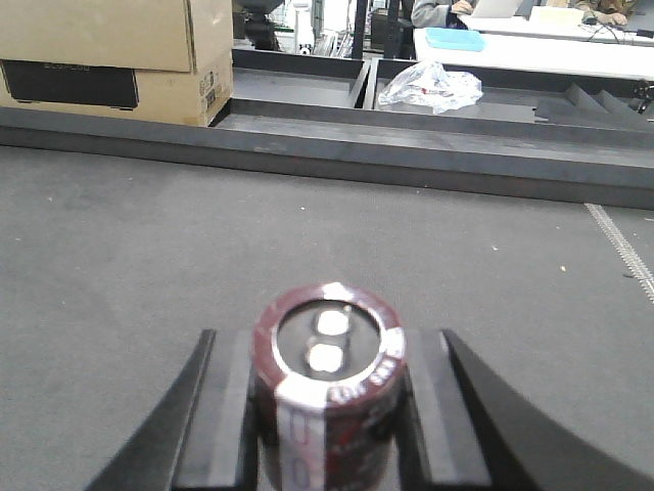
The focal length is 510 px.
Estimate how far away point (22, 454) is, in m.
0.44
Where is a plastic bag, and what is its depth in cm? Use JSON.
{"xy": [423, 84], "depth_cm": 155.5}
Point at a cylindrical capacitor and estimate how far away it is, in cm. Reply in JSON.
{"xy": [328, 343], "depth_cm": 9.8}
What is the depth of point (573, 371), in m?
0.56
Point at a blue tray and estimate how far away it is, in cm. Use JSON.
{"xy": [439, 38], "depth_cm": 214.5}
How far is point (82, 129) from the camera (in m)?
0.92
